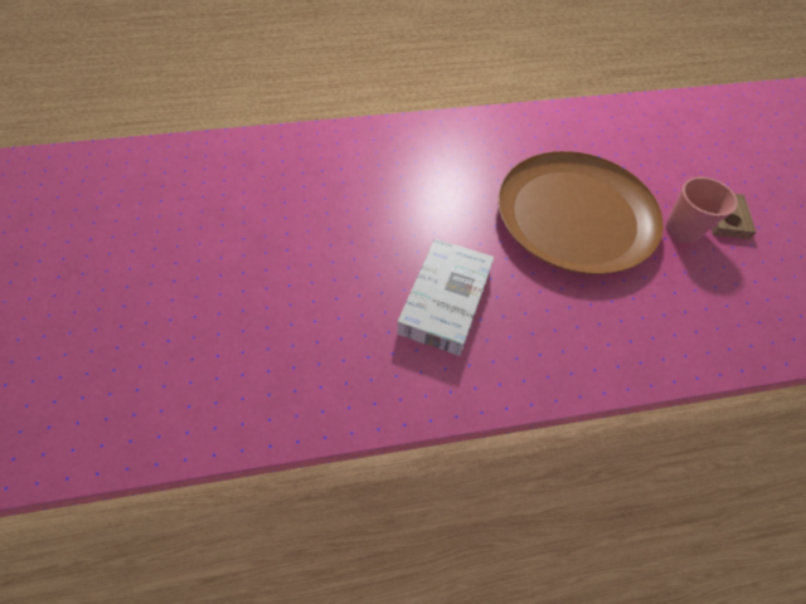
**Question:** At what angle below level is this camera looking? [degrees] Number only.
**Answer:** 58

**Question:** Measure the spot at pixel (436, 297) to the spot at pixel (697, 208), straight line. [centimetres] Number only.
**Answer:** 41

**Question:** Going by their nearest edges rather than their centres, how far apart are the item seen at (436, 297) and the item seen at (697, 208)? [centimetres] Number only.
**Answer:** 30

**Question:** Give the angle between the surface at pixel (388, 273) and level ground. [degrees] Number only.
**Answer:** 0

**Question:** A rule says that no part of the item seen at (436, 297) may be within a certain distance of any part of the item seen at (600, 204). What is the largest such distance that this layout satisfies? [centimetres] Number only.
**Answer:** 6

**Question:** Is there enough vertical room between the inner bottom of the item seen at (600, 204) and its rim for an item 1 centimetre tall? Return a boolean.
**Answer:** True

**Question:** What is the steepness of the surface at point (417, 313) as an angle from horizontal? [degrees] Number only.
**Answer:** 0

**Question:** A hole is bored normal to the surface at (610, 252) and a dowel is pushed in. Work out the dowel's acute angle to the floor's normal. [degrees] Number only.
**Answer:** 0

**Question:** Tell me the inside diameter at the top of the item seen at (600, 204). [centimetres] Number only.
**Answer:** 26

